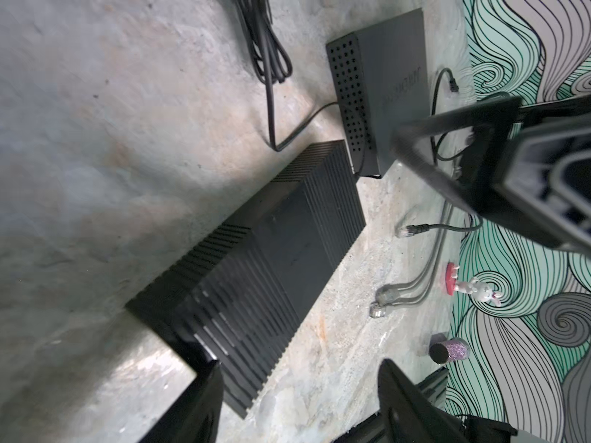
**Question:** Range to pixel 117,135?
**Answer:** It's 9.4 cm away.

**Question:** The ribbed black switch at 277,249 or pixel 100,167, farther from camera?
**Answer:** The farther one is the ribbed black switch at 277,249.

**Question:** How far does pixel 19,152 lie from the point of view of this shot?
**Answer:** Roughly 7.7 cm from the viewpoint.

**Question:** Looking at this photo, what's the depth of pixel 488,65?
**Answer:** Estimated at 64.9 cm.

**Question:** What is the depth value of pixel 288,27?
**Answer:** Close to 15.6 cm.

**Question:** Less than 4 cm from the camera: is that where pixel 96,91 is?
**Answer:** no

